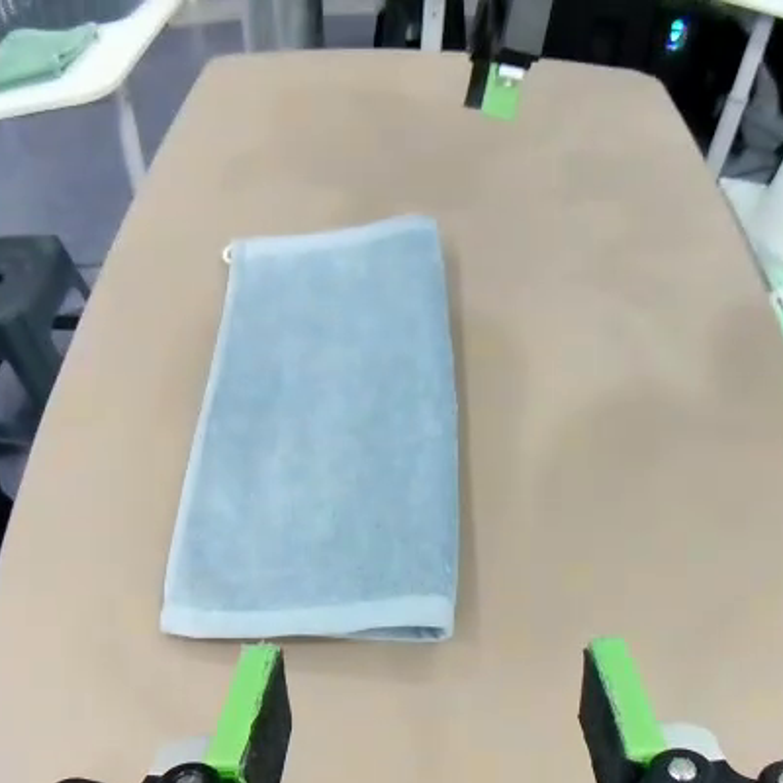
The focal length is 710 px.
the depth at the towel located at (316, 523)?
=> 43.8 centimeters
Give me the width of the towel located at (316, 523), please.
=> 17.7 centimeters
